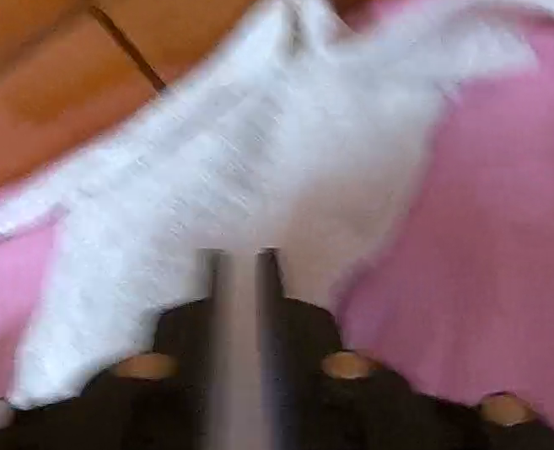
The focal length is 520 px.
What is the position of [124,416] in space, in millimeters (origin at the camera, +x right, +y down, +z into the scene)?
(-22, 30, 73)

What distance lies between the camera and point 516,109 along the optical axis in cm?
30.5

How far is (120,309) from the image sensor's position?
37.7cm

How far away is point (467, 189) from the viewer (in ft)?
0.977

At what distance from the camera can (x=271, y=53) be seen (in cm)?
41.2

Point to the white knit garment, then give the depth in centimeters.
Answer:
(234, 148), 40.1 centimeters

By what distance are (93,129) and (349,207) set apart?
376 millimetres

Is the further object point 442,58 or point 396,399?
point 442,58

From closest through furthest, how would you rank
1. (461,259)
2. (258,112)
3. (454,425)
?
(454,425) < (461,259) < (258,112)

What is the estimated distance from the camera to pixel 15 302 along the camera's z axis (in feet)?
1.474

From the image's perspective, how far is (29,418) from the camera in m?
0.074

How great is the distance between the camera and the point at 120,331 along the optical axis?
367mm

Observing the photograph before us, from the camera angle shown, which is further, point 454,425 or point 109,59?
point 109,59

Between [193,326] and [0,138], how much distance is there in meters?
0.596

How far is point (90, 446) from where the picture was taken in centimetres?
6.6

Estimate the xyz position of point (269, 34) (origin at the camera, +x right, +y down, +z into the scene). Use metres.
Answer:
(-0.005, -0.158, 0.412)

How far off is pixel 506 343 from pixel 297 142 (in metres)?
0.210

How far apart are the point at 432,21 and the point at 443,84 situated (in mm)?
52
